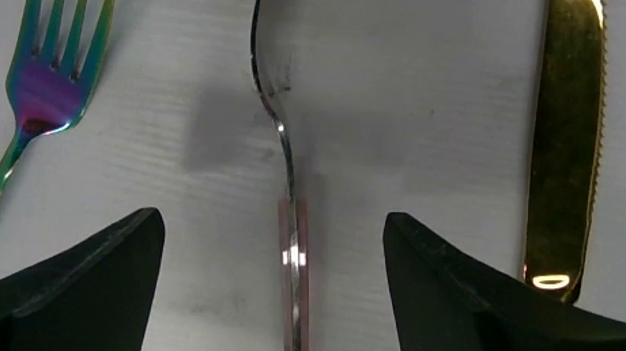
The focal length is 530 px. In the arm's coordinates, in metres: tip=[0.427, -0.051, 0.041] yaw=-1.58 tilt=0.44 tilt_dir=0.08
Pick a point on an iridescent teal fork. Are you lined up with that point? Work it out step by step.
Iridescent teal fork: at (48, 85)
Going straight down, the gripper lands at: (275, 194)
Gap right in the image ~ -0.064 m
Gap up in the image ~ 0.033 m
Image right, in the arm's axes = (cos(yaw), sin(yaw)) = (cos(-1.58), sin(-1.58)) = (-0.009, -1.000)
Image up, in the arm's axes = (-sin(yaw), cos(yaw)) = (1.000, -0.009)
Move = gap right * image right + gap up * image up = -0.064 * (-0.009, -1.000) + 0.033 * (1.000, -0.009) = (0.034, 0.064) m
New position = tip + move = (0.427, -0.051) + (0.034, 0.064) = (0.461, 0.013) m
Distance to move = sqrt(0.034**2 + 0.064**2) = 0.072 m
Lined up (within 0.02 m)? 0.072 >= 0.02, so no
